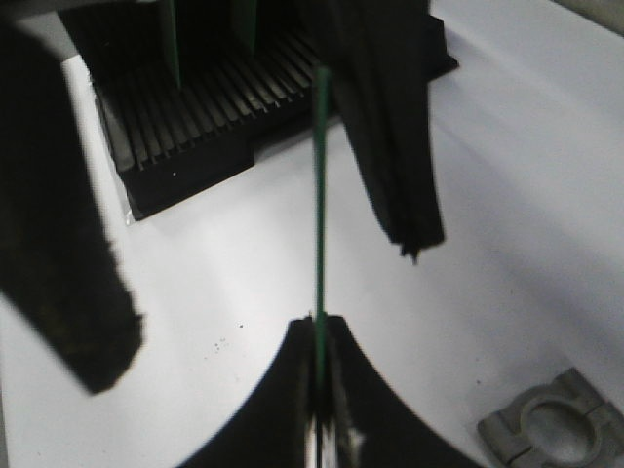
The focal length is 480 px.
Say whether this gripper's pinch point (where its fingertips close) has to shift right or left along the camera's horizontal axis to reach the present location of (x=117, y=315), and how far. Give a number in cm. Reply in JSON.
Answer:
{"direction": "left", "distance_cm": 4.0}

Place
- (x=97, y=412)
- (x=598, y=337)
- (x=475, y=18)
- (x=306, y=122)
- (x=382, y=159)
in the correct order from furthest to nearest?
(x=475, y=18) → (x=306, y=122) → (x=97, y=412) → (x=598, y=337) → (x=382, y=159)

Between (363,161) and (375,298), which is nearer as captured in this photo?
(363,161)

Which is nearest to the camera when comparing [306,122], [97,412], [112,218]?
[97,412]

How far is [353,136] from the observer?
0.10 m

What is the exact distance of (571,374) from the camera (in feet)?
0.71

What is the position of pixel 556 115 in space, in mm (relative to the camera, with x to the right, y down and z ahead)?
(167, -73, 327)

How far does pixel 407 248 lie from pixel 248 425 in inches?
1.65

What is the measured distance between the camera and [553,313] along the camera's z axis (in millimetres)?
247

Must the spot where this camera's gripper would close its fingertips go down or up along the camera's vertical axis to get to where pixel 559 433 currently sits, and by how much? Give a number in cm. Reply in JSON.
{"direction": "down", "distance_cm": 5.9}

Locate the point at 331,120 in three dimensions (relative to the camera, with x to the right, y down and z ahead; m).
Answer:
(0.017, -0.078, 0.364)

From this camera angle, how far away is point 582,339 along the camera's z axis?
0.778 feet

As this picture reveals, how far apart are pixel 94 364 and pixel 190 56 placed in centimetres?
35.5

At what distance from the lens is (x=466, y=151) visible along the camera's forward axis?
322 millimetres

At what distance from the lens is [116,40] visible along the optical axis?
407 millimetres

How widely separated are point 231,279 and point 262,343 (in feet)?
0.16

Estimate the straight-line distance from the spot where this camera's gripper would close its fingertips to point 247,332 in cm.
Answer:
16.3

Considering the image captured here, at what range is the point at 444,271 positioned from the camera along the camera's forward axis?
273 mm

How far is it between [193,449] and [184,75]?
0.27 metres

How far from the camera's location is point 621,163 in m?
0.29

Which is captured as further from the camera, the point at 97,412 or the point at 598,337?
the point at 97,412

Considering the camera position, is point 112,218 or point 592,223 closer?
point 592,223

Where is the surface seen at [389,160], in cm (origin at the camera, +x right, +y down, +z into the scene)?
(1.4, -1.1, 8.3)

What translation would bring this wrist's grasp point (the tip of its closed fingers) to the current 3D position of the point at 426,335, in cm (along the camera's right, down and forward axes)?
(5.9, 2.7, 13.6)

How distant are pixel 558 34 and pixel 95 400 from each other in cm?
41.0

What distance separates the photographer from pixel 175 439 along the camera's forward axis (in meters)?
0.24
